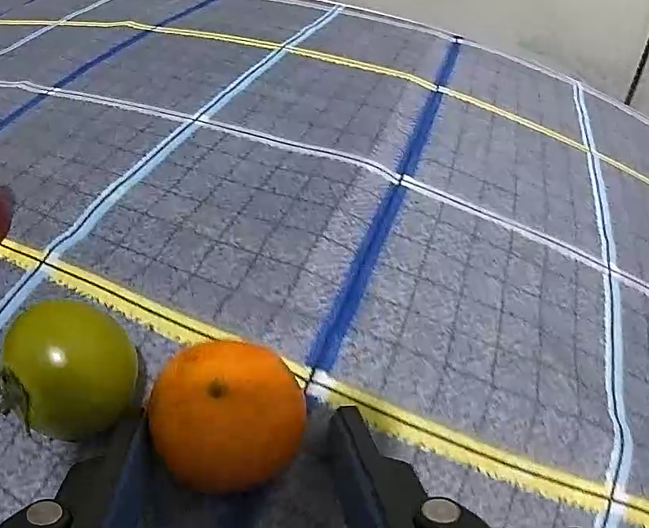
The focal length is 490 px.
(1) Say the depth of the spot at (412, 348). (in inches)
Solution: 5.8 in
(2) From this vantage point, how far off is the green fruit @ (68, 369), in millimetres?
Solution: 95 mm
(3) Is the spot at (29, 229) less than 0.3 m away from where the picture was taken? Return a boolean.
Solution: True
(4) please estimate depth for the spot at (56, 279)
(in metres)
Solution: 0.147 m
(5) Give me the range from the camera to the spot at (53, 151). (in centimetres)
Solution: 19.8 cm
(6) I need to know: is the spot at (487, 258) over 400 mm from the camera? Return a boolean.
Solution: False
